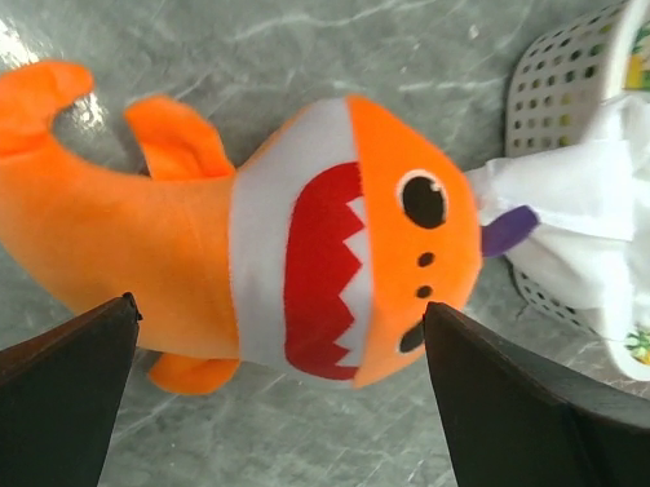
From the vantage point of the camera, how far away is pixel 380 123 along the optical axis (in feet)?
0.638

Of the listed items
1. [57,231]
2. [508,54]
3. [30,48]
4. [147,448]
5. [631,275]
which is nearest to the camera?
[57,231]

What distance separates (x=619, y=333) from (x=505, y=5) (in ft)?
0.682

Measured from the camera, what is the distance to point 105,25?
8.13 inches

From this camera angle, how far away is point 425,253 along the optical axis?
188 mm

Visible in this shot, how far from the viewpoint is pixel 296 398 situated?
0.941ft

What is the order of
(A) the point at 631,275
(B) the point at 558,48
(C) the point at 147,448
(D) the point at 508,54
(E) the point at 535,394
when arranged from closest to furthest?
(E) the point at 535,394 → (C) the point at 147,448 → (A) the point at 631,275 → (B) the point at 558,48 → (D) the point at 508,54

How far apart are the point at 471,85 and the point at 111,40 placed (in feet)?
0.692

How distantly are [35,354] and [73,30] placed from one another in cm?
15.8

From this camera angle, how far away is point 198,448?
0.260 m

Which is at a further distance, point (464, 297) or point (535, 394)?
point (464, 297)

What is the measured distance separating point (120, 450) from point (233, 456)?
61mm

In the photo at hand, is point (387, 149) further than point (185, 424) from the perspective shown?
No

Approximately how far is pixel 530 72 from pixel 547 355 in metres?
0.221

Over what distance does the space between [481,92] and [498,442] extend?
0.272 meters

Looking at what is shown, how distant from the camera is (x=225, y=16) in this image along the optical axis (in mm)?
232

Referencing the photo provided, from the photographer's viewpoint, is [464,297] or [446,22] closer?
[464,297]

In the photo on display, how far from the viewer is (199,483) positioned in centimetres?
26.3

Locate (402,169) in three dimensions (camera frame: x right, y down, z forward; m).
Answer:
(0.028, -0.027, 0.187)

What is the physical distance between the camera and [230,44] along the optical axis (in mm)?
235

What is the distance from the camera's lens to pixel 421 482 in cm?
35.3

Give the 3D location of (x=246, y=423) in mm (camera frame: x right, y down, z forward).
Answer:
(-43, 98, 272)

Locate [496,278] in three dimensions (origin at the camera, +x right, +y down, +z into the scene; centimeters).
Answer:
(12.0, 2.4, 35.9)
